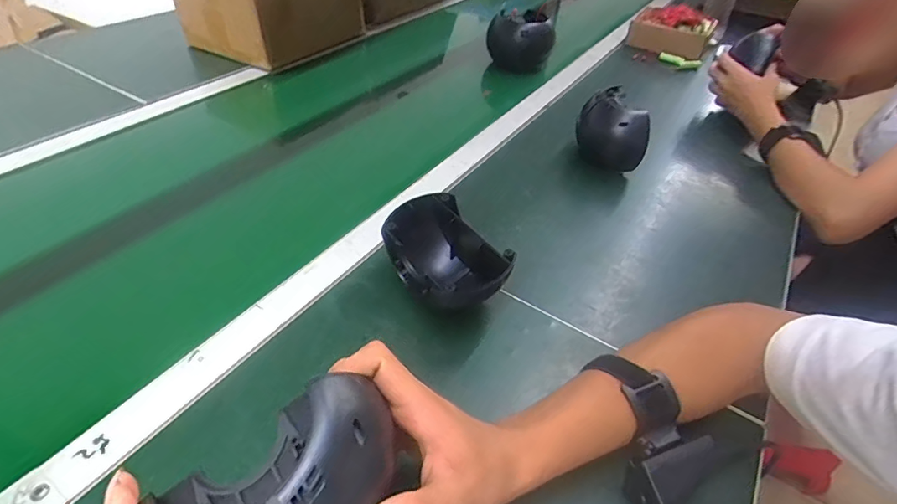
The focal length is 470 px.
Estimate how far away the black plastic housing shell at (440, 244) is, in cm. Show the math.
Edges: (394, 209), (489, 298)
Physical size ≈ 12.7 cm
Apparent size = √((489 - 394)² + (298 - 209)²) = 130 px
Depth = focal length × physical size / apparent size = 470 × 12.7 / 130 = 45.9 cm
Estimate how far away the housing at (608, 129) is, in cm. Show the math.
Edges: (615, 85), (615, 172)
Physical size ≈ 12.1 cm
Apparent size = 172 - 85 = 87 px
Depth = focal length × physical size / apparent size = 470 × 12.1 / 87 = 65.4 cm
